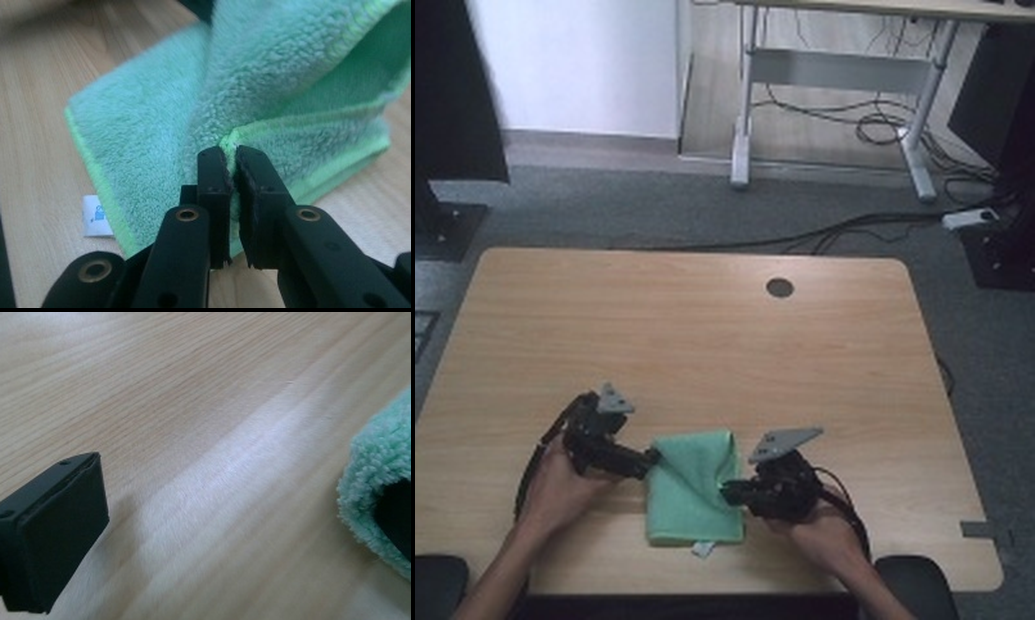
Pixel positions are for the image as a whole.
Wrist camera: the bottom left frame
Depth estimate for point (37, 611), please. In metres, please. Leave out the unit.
0.064
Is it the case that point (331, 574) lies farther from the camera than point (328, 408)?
Nope
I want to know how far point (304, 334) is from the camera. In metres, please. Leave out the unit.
0.147
